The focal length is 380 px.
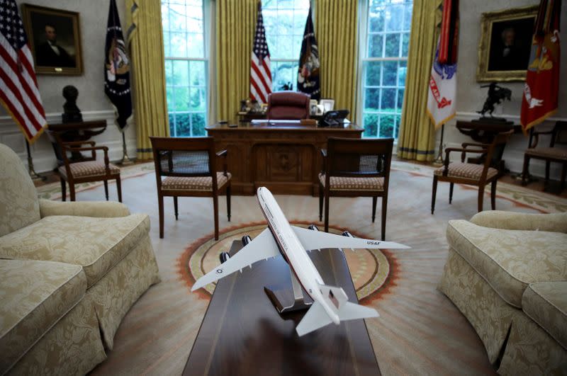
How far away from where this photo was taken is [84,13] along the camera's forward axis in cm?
583

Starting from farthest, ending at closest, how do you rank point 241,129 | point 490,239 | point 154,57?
point 154,57
point 241,129
point 490,239

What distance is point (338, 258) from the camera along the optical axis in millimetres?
2023

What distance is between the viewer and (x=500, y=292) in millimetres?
1737

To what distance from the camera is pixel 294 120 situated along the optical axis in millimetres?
5156

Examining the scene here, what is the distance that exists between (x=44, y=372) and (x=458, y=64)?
6.54 m

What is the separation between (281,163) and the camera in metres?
4.41

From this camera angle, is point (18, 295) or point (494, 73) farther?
point (494, 73)

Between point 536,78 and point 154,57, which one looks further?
point 154,57

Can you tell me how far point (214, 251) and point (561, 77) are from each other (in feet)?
16.9

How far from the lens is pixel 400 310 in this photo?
7.27 feet

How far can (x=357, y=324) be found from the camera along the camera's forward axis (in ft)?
4.70

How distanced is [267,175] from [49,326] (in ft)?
10.3

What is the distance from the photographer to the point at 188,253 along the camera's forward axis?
9.68 feet

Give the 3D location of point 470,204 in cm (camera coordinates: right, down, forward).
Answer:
(207, 18, 421)

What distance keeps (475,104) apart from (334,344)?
5822 millimetres

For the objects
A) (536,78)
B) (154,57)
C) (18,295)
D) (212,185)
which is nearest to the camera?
(18,295)

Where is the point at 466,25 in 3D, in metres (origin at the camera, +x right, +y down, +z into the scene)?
(2.86, -2.54, 5.97)

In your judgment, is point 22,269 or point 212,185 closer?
point 22,269

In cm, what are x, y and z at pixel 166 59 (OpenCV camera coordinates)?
(-211, -234, 692)

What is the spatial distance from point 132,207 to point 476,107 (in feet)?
17.3

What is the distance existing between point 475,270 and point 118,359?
1842 mm

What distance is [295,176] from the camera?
175 inches
